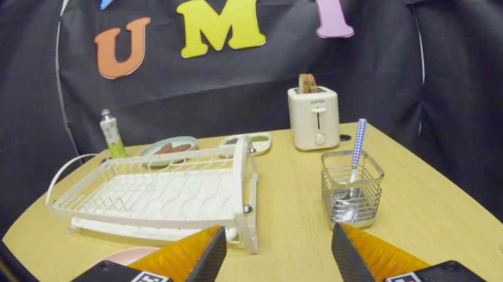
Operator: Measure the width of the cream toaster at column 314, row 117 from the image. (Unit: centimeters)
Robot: 12.6 cm
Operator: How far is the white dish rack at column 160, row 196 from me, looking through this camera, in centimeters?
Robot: 38.7 cm
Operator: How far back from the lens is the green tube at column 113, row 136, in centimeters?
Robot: 55.7 cm
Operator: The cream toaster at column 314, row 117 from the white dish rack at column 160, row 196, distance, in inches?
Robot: 16.3 in
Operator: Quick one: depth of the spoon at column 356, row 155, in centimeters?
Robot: 31.7 cm
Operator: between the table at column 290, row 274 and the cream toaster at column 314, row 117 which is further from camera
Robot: the cream toaster
